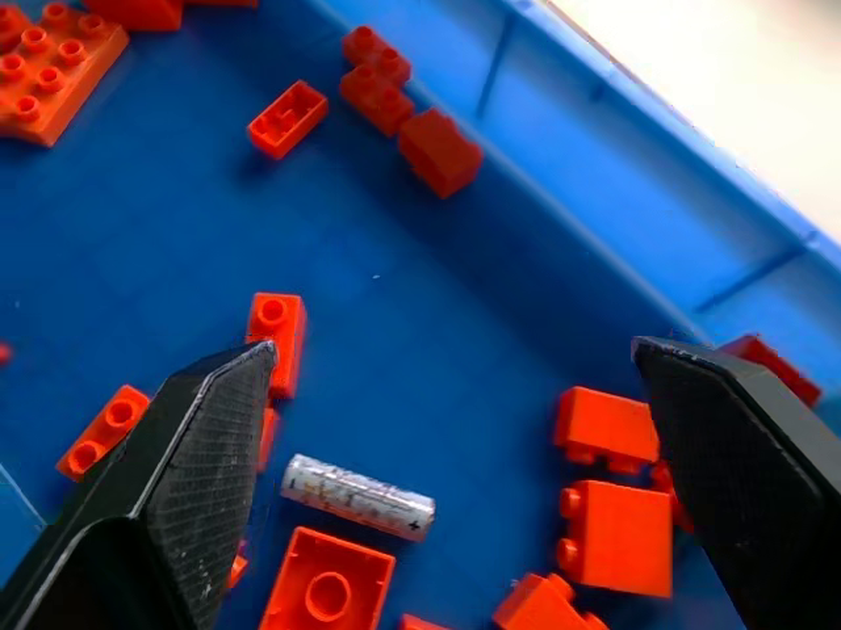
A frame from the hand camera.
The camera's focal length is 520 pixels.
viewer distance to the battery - 147 millimeters
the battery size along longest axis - 44 millimeters
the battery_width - 13 millimeters
